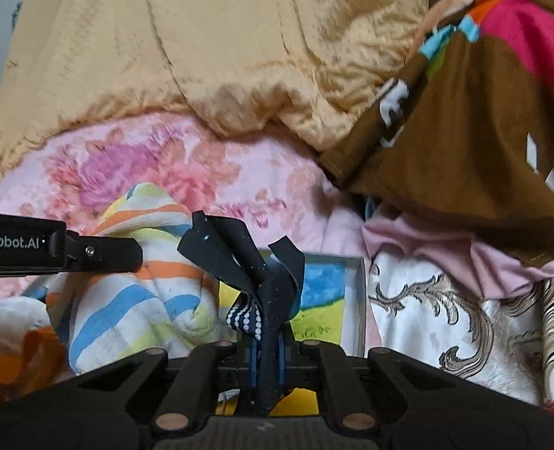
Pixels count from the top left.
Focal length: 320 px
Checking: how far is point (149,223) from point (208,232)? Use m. 0.058m
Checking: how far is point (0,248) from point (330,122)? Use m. 0.397m
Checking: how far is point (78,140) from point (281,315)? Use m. 0.526m
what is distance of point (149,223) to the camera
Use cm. 16.6cm
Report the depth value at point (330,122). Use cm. 40.8cm
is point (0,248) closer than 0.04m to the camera no
